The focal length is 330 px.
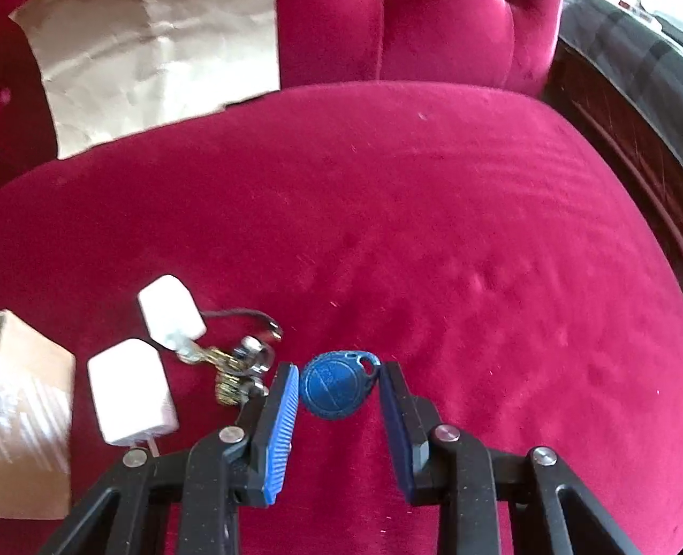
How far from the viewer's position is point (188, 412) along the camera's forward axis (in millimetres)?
157

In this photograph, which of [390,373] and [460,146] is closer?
[390,373]

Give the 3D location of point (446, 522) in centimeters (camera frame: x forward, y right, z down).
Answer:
(4.9, 2.1, 4.8)

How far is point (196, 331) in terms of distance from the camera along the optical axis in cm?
17.3

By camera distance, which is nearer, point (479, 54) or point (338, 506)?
point (338, 506)

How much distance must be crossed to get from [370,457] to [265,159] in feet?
0.753

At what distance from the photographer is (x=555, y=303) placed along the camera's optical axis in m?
0.193

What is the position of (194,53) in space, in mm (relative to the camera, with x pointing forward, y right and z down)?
(277, -162, -251)

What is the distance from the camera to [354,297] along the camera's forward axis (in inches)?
7.63

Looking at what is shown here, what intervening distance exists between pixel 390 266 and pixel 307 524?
15.7 cm

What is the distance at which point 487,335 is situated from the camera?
0.600ft

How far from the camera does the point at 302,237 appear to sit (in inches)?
8.43

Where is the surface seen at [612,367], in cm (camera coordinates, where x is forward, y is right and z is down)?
(16.9, 19.4, 6.2)

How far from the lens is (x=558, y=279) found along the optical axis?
0.663ft

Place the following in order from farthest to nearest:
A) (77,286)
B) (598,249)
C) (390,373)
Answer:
1. (598,249)
2. (77,286)
3. (390,373)

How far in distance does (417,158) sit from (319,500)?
0.825 feet

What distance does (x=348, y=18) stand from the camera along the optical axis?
0.286m

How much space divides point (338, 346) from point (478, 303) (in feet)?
0.301

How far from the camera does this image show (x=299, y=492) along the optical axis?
0.140 m

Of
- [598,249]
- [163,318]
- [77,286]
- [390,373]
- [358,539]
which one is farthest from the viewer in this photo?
[598,249]

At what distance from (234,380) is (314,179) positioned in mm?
155

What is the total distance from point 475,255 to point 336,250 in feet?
0.305

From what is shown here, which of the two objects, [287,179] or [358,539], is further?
[287,179]
